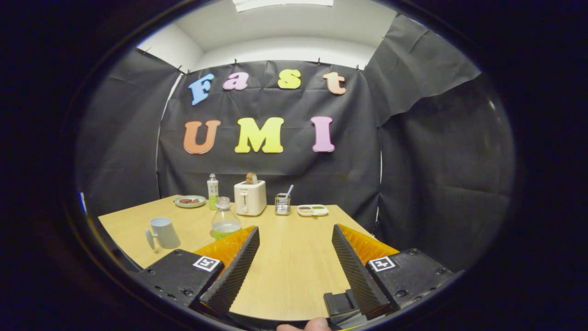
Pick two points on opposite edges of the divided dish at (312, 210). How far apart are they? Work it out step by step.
Real size ≈ 15.9 cm
Edge pixels: (297, 210), (328, 210)
Size in the image = 328 − 297 = 31 px
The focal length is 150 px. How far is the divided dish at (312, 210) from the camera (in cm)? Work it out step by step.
Distance = focal length × real size ÷ size in the image = 150 × 15.9 ÷ 31 = 76.9 cm
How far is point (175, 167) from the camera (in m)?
0.87
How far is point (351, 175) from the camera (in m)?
1.01
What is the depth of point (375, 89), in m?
0.91
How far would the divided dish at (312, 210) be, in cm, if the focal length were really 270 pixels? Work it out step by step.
Distance = focal length × real size ÷ size in the image = 270 × 15.9 ÷ 31 = 138.5 cm
